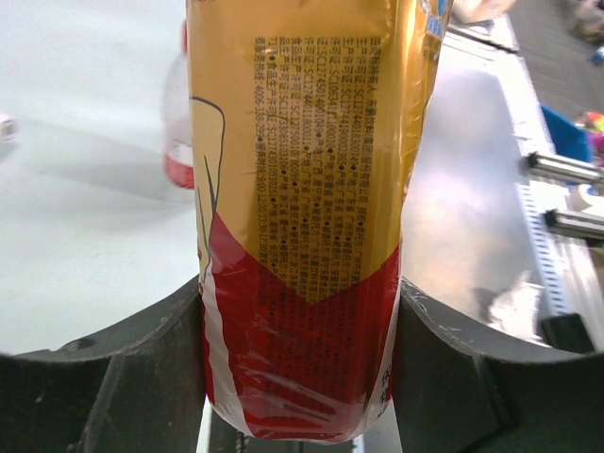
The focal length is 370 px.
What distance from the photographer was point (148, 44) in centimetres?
52.1

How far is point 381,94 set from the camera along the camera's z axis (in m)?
0.08

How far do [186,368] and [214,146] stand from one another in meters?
0.06

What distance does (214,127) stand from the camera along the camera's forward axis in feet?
0.29

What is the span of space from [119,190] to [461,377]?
1.429 ft

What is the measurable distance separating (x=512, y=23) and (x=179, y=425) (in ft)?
10.82

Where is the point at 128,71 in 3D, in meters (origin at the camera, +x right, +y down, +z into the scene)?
(-0.238, -0.213, 0.492)

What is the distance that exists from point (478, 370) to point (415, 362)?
38mm

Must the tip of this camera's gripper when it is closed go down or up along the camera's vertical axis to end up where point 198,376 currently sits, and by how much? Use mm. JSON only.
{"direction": "down", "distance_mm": 27}

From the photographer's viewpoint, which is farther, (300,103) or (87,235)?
(87,235)

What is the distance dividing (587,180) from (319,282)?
830mm

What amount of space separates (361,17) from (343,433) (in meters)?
0.11

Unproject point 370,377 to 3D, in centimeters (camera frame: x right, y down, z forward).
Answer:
(1.9, 4.3, 10.6)

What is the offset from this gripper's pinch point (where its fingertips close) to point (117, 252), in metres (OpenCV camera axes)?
(-0.200, 0.007, 0.245)

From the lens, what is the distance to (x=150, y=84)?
19.47 inches

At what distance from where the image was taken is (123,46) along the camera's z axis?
1.655 feet

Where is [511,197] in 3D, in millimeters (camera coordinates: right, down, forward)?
(359, -55, 636)

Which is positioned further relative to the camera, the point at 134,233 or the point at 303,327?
the point at 134,233

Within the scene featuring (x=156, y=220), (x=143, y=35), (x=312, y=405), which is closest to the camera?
(x=312, y=405)

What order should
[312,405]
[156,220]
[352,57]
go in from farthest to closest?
[156,220], [312,405], [352,57]

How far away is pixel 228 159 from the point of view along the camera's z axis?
0.291 ft

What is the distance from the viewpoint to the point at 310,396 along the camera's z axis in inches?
4.18

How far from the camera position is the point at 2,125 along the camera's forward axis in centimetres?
37.0

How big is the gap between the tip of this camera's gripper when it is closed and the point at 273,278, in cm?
5.4

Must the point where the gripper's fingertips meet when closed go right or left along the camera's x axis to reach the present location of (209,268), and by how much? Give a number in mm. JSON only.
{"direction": "left", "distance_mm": 24}

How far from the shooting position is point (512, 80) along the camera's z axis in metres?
0.80

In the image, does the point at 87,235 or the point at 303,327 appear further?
the point at 87,235
